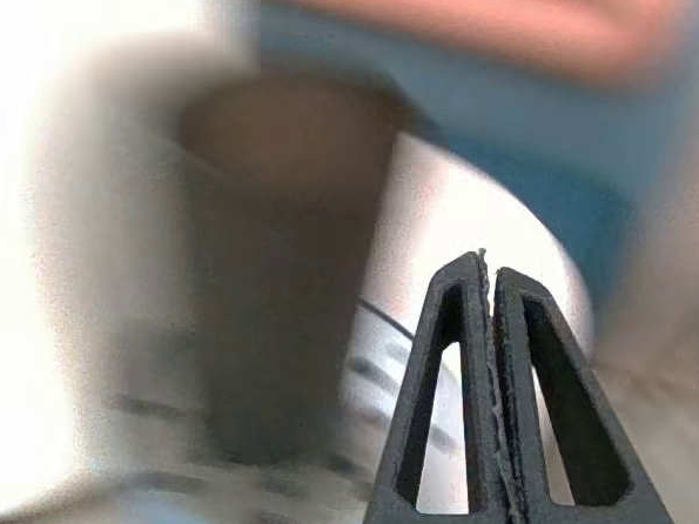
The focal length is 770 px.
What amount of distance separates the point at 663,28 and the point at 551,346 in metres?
1.03

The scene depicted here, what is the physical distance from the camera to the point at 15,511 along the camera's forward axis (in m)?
0.30

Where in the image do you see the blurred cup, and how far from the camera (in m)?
(276, 270), 0.230 m

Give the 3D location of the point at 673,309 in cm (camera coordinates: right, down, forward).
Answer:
(56.5, 8.2, 129.1)

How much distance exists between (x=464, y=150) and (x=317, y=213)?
3.444ft

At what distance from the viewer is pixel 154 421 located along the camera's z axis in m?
0.29

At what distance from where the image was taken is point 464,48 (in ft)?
3.71

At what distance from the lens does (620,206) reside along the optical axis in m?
1.18

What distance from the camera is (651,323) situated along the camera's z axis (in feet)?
4.33

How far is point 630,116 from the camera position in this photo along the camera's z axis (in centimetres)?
111.3

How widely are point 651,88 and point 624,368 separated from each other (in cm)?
55.9

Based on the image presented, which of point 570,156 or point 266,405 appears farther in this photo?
point 570,156

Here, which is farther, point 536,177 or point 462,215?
point 536,177

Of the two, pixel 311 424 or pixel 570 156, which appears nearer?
pixel 311 424

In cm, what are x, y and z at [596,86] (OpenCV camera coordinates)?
(35.7, -25.4, 110.1)

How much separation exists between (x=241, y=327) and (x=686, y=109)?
3.398ft

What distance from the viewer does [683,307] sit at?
128.2cm

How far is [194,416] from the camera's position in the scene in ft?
0.93
